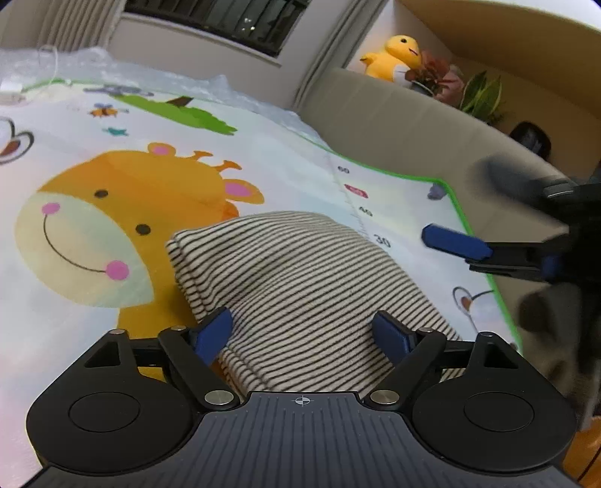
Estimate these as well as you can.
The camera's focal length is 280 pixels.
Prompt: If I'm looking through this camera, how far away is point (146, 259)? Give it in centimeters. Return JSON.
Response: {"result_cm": 18.2}

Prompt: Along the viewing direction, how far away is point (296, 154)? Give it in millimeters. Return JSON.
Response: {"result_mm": 574}

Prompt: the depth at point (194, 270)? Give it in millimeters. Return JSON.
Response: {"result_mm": 145}

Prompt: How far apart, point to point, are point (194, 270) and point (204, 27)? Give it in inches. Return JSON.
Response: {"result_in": 84.1}

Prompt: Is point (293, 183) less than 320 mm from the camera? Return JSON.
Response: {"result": false}

